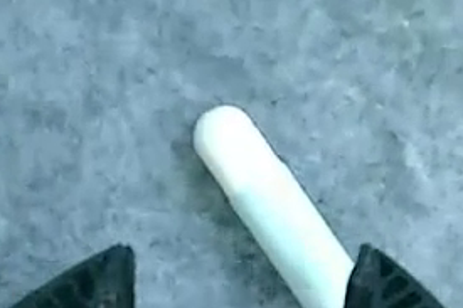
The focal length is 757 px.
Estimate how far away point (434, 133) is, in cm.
14.0
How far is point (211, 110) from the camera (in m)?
0.138
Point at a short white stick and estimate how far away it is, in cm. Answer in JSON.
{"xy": [279, 215], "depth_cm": 13.3}
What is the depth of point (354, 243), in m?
0.142
